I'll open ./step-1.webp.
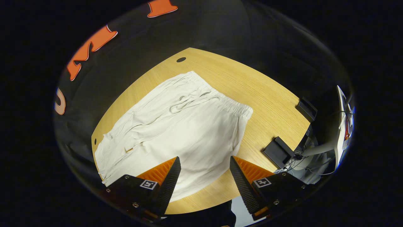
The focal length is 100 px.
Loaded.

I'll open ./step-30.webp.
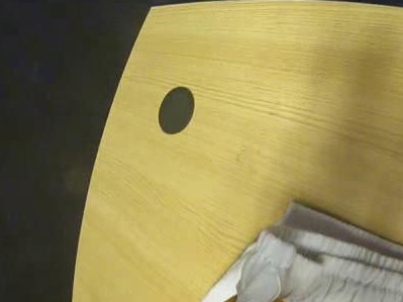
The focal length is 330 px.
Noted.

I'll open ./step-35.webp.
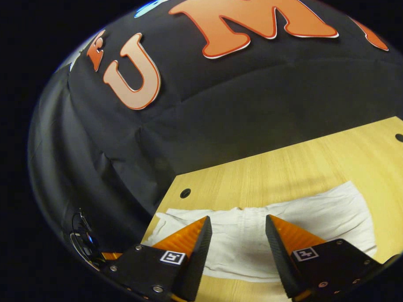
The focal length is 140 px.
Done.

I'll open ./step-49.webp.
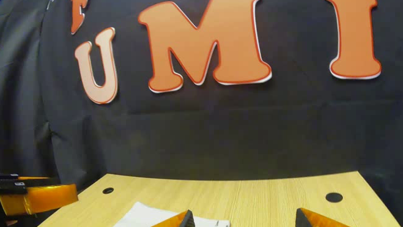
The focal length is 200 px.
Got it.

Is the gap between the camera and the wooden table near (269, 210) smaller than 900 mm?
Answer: yep
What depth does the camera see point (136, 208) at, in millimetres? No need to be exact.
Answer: 485
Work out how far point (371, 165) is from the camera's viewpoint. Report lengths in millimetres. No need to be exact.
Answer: 444
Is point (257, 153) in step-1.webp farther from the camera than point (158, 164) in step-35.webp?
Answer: nope
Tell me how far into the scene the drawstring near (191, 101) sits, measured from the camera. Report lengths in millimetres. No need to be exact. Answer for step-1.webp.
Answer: 279
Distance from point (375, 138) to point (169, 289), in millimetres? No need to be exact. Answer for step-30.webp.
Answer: 238
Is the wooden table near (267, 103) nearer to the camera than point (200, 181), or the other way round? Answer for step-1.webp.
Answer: point (200, 181)
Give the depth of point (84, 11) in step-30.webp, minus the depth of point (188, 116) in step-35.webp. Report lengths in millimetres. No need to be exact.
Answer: -118
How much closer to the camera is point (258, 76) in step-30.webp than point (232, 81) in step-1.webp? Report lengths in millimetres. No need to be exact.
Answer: 38
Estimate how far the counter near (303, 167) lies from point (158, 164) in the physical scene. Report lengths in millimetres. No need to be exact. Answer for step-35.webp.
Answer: 637
